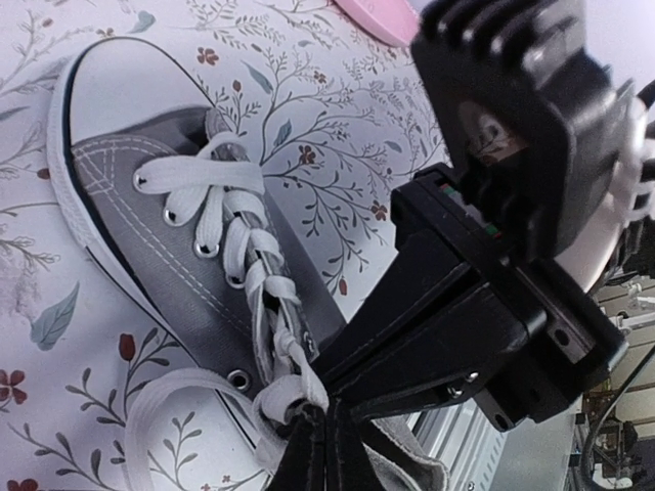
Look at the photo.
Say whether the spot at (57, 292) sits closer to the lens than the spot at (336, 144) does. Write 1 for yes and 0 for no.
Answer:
1
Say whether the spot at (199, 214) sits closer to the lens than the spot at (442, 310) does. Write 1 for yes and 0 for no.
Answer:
0
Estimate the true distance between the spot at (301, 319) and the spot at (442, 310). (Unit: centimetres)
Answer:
4.8 centimetres
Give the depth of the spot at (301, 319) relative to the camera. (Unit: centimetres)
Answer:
11.7 centimetres
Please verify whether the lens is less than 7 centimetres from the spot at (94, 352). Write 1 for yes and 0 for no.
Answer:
0
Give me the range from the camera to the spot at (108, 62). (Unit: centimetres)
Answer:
10.8 centimetres
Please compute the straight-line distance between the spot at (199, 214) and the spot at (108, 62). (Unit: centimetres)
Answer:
7.5 centimetres
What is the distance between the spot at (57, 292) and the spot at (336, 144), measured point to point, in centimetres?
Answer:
20.7 centimetres
